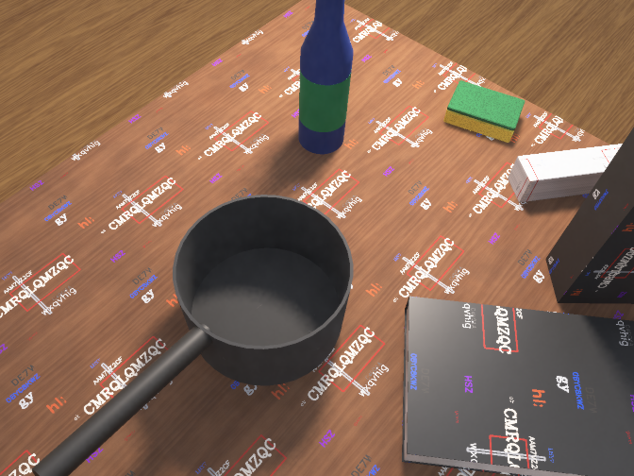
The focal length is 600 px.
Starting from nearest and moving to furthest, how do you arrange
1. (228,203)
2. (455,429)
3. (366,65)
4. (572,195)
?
(455,429) → (228,203) → (572,195) → (366,65)

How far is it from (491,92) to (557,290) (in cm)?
29.4

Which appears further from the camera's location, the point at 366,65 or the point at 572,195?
the point at 366,65

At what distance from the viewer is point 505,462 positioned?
0.54 metres

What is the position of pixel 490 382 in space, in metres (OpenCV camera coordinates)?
(0.166, 0.139, 0.579)

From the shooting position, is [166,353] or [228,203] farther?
[228,203]

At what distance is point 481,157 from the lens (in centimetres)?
78.2

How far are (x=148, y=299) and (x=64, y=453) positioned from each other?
9.00 inches

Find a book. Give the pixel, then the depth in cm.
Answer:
(528, 393), 57.5 cm

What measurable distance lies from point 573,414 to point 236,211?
379 millimetres

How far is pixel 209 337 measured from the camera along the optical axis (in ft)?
1.73

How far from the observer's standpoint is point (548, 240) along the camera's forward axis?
71.2cm

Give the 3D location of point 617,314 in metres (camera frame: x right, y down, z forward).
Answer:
(0.326, 0.084, 0.660)

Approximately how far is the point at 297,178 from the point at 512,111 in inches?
11.70

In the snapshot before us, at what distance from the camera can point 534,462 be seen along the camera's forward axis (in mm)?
539

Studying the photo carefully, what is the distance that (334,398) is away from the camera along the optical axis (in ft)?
1.95

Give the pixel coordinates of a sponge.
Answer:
[484, 110]

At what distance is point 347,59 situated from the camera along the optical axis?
66.5 cm

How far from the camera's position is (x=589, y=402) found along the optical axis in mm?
573

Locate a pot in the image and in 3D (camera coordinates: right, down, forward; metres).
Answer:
(244, 298), at (-0.078, 0.066, 0.647)
